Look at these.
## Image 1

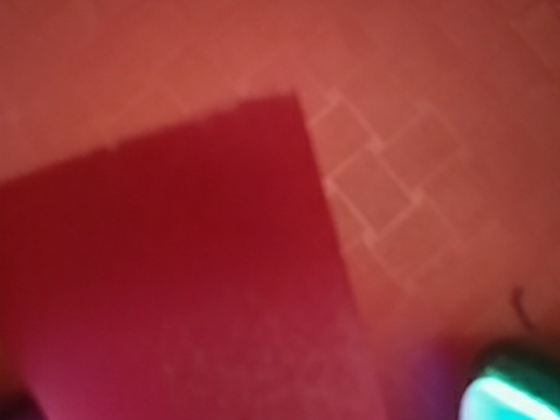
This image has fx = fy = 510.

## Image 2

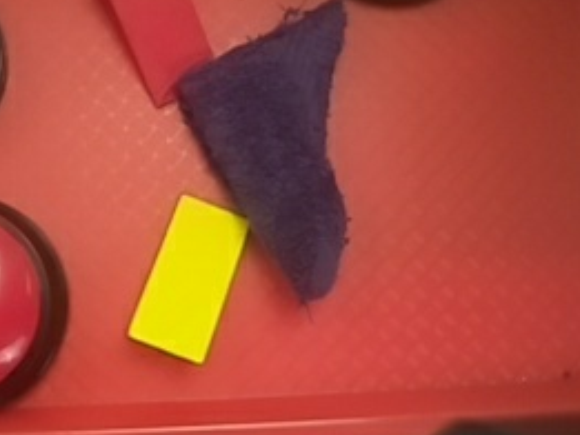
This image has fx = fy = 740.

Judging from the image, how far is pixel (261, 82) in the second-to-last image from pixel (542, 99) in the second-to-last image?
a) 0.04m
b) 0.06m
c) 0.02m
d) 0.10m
a
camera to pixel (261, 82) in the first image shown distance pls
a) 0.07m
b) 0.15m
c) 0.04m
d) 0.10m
a
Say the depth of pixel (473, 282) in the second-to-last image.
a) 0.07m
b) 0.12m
a
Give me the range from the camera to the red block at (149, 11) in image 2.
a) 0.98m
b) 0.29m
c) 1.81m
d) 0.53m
b
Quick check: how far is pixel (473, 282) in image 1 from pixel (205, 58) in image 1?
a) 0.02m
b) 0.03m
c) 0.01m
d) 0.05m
d
